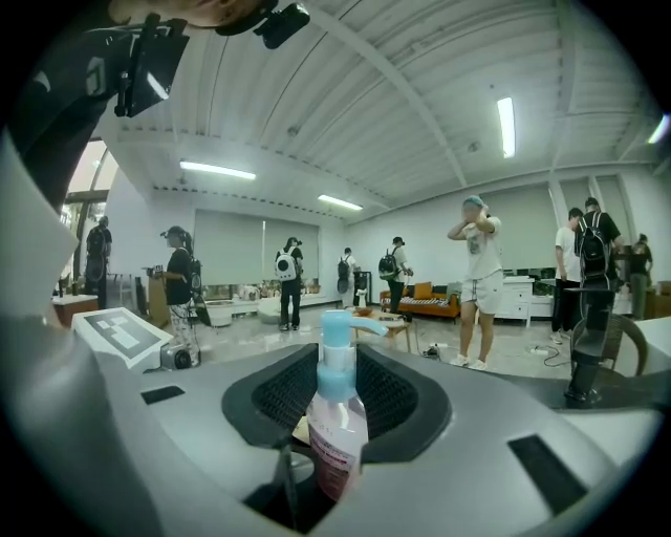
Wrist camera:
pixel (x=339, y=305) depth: 4.4 metres
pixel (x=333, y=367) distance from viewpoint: 0.1 metres
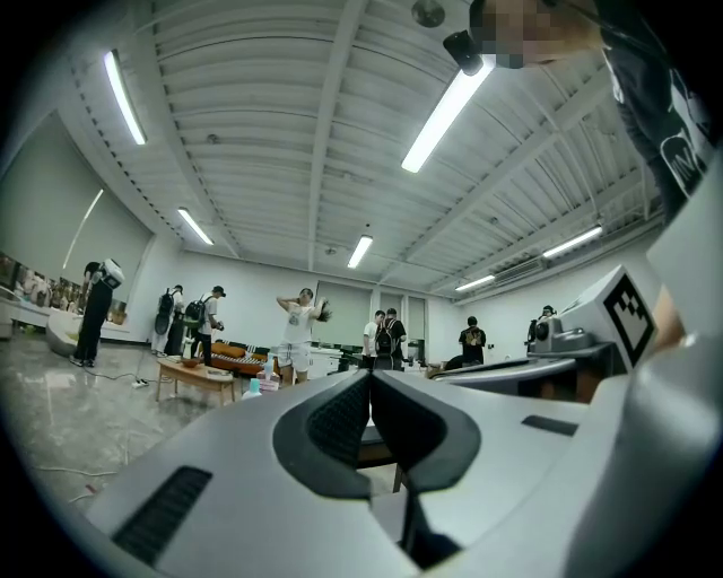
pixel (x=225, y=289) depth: 3.4 metres
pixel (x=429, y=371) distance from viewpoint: 4.2 metres
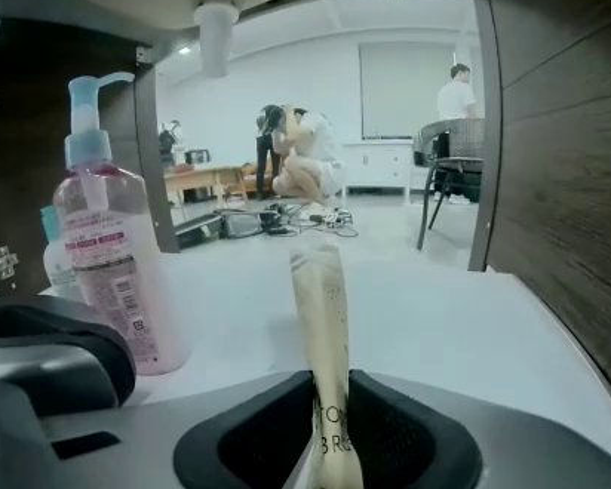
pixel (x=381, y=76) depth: 3.0 metres
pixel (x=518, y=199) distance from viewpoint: 0.2 metres
